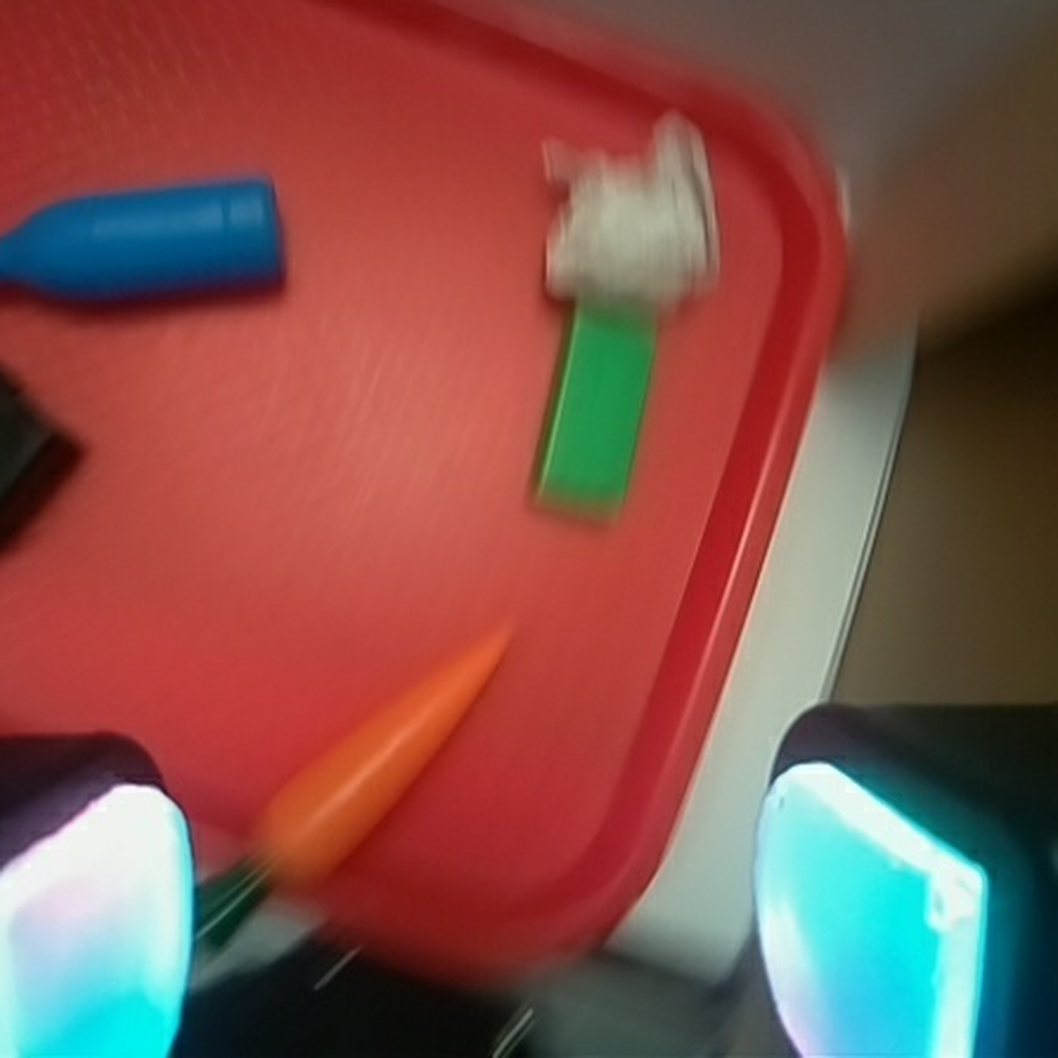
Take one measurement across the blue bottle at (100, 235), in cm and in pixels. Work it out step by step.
Physical size ≈ 3.4 cm
Opposite edges: (96, 194), (107, 302)
Size in pixels = sqrt((107 - 96)^2 + (302 - 194)^2) = 109 px
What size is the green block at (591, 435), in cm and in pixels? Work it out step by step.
Physical size ≈ 6.9 cm
Opposite edges: (576, 509), (616, 312)
Size in pixels = sqrt((616 - 576)^2 + (509 - 312)^2) = 201 px
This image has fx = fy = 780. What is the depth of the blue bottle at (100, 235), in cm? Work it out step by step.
Depth = focal length * physical size / size in pixels = 780 * 3.4 / 109 = 24.3 cm
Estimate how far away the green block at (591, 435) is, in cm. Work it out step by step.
Depth = focal length * physical size / size in pixels = 780 * 6.9 / 201 = 26.8 cm
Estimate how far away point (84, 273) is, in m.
0.244
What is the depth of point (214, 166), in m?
0.273
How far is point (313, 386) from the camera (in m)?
0.269
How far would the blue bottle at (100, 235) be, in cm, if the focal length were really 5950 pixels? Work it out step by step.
Depth = focal length * physical size / size in pixels = 5950 * 3.4 / 109 = 185.6 cm
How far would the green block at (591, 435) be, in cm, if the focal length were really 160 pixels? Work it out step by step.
Depth = focal length * physical size / size in pixels = 160 * 6.9 / 201 = 5.5 cm
